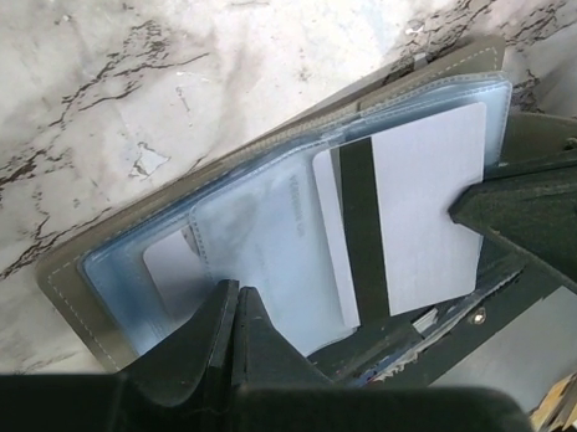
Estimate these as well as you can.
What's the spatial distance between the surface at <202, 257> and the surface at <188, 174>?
Around 2.4 cm, point to point.
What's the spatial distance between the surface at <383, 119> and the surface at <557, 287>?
Around 27.4 cm, point to point.
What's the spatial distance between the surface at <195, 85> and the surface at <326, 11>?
Around 4.1 cm, point to point.
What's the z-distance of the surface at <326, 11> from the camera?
That's 13.1 cm.
